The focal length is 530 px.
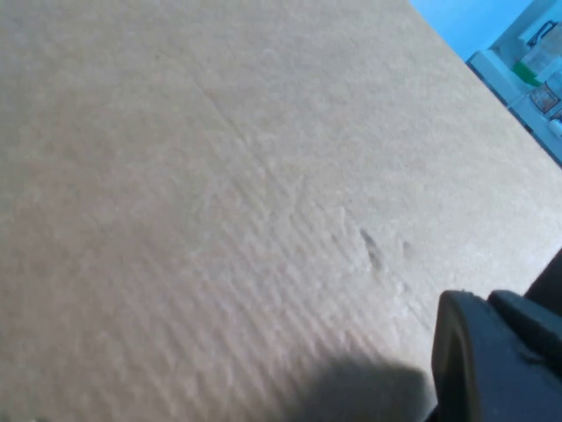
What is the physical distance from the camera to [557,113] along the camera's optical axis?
109.2 centimetres

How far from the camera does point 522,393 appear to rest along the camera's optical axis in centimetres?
7.6

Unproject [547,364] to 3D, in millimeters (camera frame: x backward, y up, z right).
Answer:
(-86, -24, 44)

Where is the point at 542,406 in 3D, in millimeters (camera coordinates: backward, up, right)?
(-73, -26, 36)

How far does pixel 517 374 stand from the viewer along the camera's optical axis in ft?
0.267

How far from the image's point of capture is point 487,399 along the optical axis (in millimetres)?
75

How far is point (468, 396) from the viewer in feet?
0.258

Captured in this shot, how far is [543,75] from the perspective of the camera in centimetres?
115.3

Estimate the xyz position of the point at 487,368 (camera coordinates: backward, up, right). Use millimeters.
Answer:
(-83, -23, 33)

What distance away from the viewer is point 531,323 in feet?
0.321

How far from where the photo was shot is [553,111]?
1093 mm

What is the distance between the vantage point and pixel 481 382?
0.079 meters
